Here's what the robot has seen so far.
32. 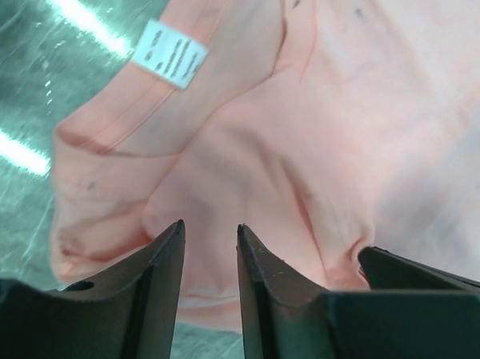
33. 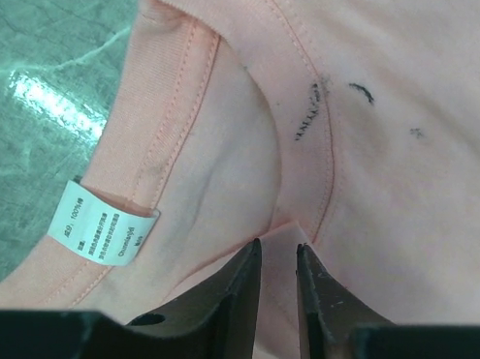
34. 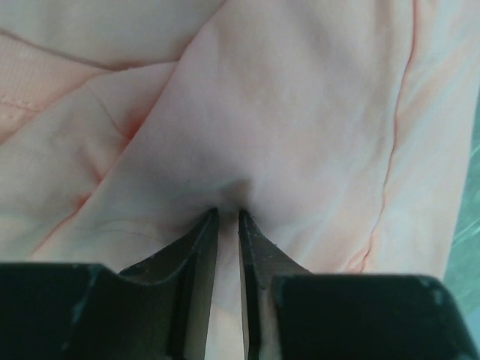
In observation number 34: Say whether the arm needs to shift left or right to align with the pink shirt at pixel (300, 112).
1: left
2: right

2

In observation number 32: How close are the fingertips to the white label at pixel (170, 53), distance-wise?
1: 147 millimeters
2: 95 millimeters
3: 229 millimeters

2

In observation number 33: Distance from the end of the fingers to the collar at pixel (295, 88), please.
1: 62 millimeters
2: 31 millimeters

1

